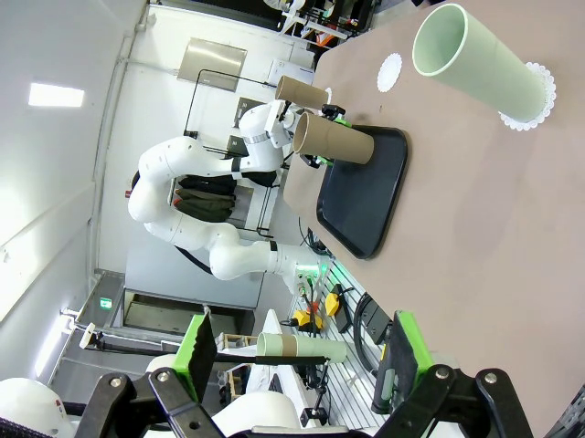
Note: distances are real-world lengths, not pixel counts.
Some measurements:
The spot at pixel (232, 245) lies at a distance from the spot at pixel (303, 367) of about 47.5 centimetres.
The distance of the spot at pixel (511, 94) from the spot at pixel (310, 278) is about 94.0 centimetres.
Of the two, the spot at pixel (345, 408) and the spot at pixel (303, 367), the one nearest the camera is the spot at pixel (345, 408).
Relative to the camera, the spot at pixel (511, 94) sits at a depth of 28.1 centimetres.
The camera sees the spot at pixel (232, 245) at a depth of 105.5 centimetres.
